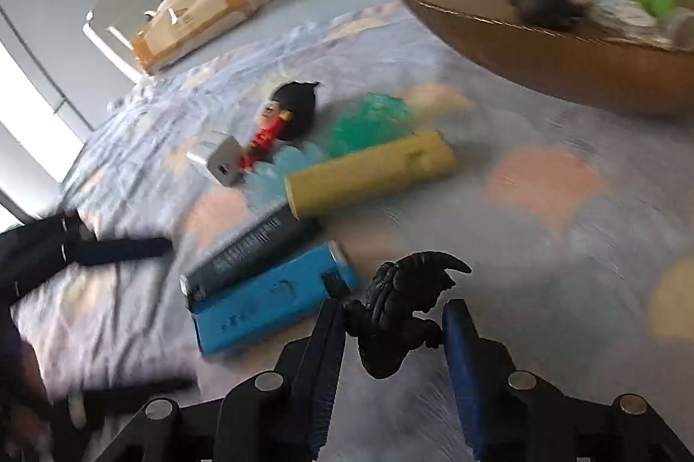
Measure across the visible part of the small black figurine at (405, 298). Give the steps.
Actual span ≈ 3.2 cm
Opposite edges: (384, 263), (435, 347)
Apparent span = √((435 − 384)² + (347 − 263)²) = 98 px
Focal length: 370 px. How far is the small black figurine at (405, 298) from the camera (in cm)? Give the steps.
Depth = focal length × actual span / apparent span = 370 × 3.2 / 98 = 12.1 cm
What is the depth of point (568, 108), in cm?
17.9
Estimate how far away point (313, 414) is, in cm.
7.3
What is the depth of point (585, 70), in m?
0.113
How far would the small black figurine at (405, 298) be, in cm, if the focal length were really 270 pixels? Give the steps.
Depth = focal length × actual span / apparent span = 270 × 3.2 / 98 = 8.8 cm
